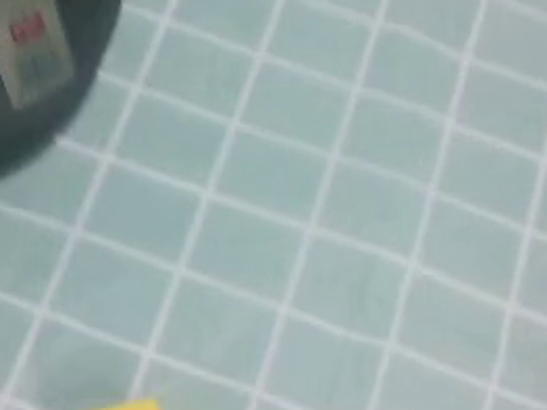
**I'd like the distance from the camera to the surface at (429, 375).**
56.9 centimeters

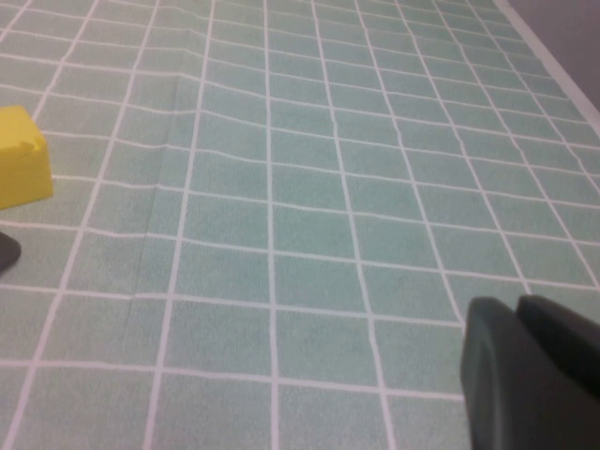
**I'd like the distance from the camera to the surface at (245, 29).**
53.3 centimeters

